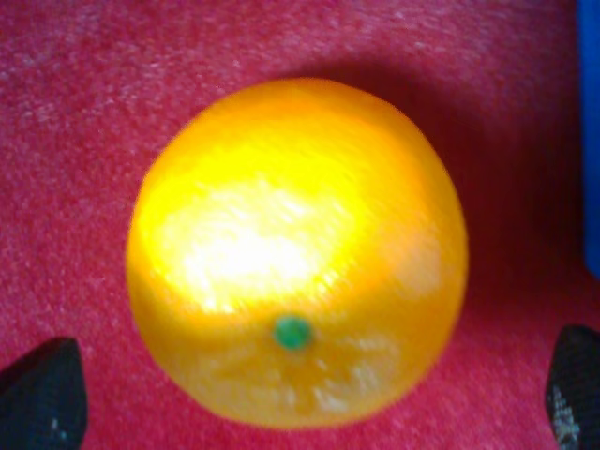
Prompt: Quick one: is the orange under 40 millimetres wide? Return a boolean.
Response: false

Prompt: At what distance from the camera does the orange appear? No need to be exact. Don't use digits.
Response: ninety-eight millimetres

